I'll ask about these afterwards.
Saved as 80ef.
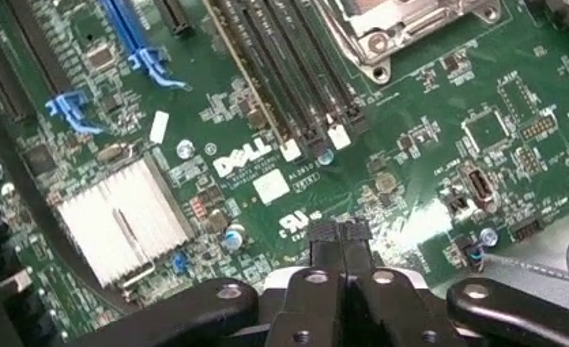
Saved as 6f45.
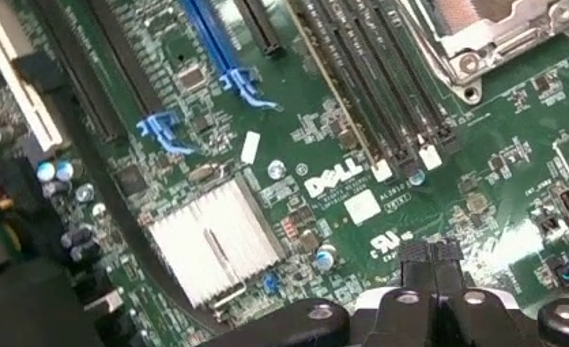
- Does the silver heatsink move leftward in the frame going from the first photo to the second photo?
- No
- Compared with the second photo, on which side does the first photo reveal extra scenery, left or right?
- Right
